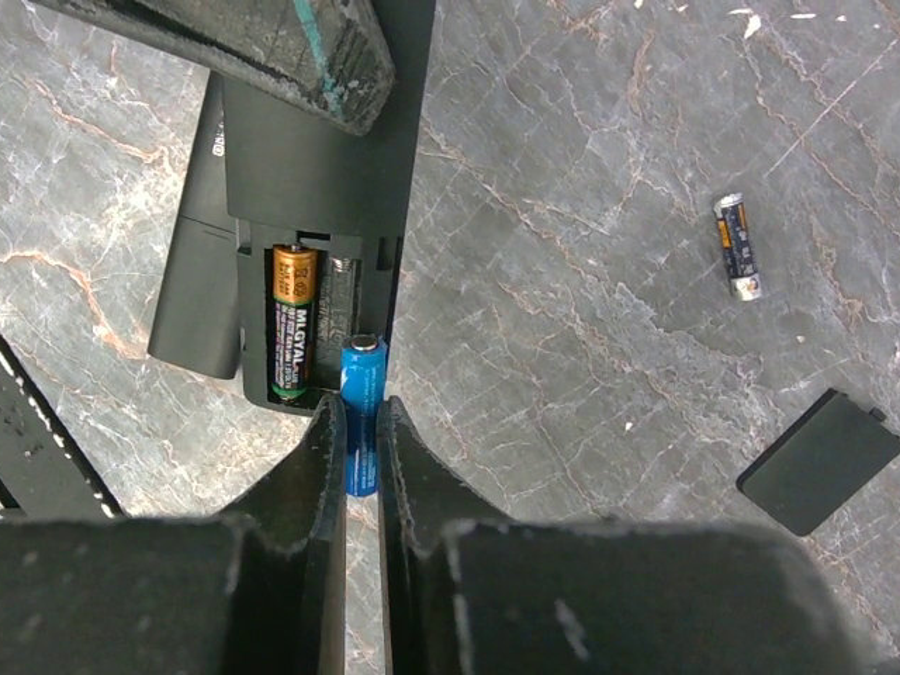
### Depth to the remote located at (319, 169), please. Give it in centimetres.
In camera coordinates, the remote located at (319, 169) has a depth of 11.8 cm.

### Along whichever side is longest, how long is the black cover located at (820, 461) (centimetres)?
Along its longest axis, the black cover located at (820, 461) measures 5.7 cm.

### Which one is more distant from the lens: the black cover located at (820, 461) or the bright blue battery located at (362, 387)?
Of the two, the black cover located at (820, 461) and the bright blue battery located at (362, 387), the farther is the black cover.

